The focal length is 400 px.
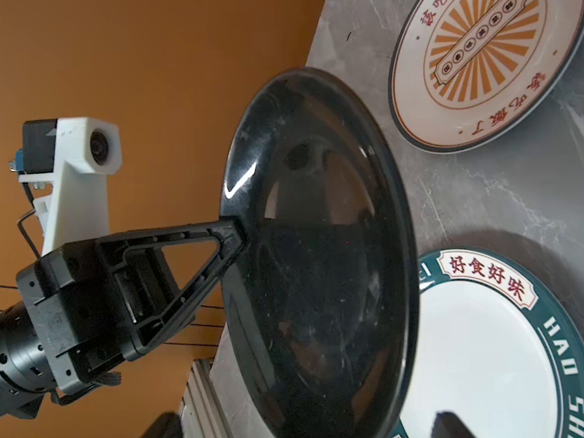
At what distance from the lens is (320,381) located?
174mm

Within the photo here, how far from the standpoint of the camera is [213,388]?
681 mm

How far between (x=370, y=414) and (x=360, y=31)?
45.6cm

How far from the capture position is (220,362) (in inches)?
25.92

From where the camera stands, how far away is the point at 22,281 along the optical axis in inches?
7.96

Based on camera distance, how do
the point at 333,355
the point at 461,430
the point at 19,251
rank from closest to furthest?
the point at 461,430 → the point at 333,355 → the point at 19,251

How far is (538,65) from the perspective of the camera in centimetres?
28.0

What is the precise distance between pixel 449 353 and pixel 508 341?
4.9cm

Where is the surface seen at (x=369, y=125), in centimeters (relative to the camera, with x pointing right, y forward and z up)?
(2.5, 12.7, 2.8)

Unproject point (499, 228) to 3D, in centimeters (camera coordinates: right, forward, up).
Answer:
(15.5, 29.0, -0.6)

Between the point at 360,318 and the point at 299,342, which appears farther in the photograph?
the point at 299,342

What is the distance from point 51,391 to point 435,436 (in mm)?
235

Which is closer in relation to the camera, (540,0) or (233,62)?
(540,0)

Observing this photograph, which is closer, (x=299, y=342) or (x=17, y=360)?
(x=299, y=342)

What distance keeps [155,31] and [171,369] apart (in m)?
0.525

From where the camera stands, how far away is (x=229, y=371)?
62.7 cm

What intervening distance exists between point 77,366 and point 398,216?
0.571 feet

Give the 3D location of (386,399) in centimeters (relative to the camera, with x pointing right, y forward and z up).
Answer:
(3.1, 12.9, -5.4)

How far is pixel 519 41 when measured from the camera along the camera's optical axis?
0.973ft

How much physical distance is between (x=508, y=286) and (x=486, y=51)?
182mm

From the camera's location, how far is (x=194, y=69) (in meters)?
0.581

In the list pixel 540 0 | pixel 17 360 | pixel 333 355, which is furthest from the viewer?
pixel 540 0

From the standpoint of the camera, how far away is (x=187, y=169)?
61.3 cm
